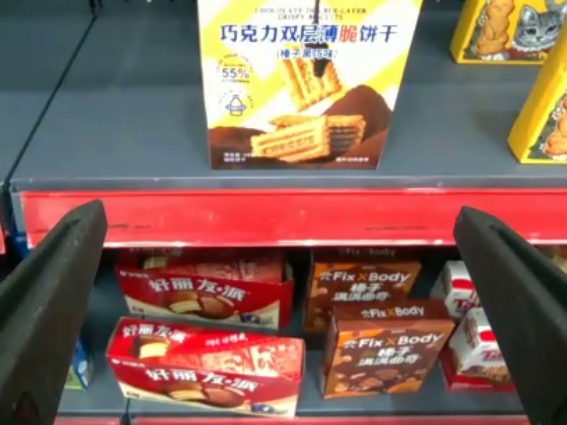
length estimate for the biscuit box at x=230, y=371: 22.1 cm
distance from camera to the biscuit box at x=230, y=371: 50.7 cm
